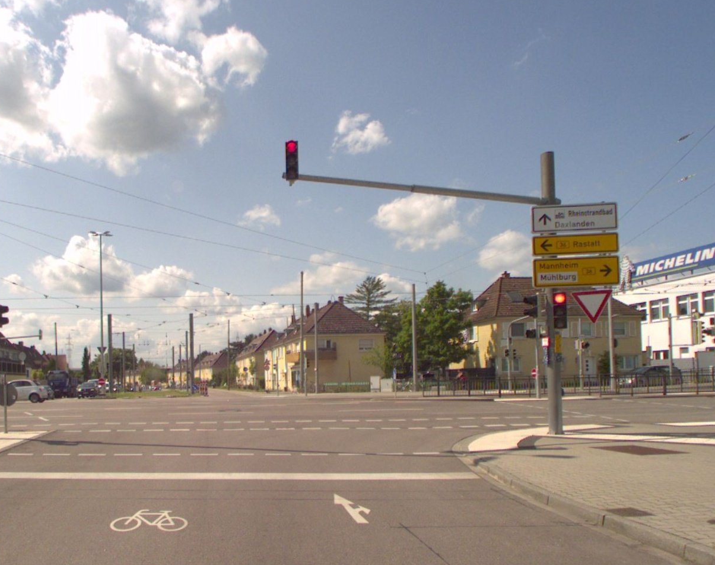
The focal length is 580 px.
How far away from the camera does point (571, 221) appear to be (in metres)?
14.5

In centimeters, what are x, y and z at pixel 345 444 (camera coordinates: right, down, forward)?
(-31, 337, 1209)

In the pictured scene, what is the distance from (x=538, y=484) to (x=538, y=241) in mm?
7467

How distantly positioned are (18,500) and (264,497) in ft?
9.83

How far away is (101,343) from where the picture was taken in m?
45.7

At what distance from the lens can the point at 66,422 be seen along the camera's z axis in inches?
621

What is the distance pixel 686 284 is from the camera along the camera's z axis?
6490cm

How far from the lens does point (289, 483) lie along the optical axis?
7.70 m

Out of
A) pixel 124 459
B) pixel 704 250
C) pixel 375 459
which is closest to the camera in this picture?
pixel 124 459

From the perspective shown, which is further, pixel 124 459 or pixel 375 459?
pixel 375 459

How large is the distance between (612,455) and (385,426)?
652 cm

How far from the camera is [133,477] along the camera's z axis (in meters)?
7.57

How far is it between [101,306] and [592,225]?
41.5 m

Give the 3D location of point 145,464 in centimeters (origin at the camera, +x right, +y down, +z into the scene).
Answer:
(-350, 294, 876)

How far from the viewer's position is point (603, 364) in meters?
54.5

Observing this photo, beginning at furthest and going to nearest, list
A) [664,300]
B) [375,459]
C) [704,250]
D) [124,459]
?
1. [664,300]
2. [704,250]
3. [375,459]
4. [124,459]

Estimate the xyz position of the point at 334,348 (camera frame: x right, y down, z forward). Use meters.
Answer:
(-2.81, 7.03, 63.02)

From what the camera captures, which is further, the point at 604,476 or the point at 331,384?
the point at 331,384

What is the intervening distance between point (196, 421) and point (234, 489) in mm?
9826

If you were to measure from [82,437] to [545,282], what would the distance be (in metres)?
11.1

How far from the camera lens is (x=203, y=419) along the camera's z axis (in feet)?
55.5

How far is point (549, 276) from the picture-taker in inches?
560

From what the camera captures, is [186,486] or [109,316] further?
[109,316]
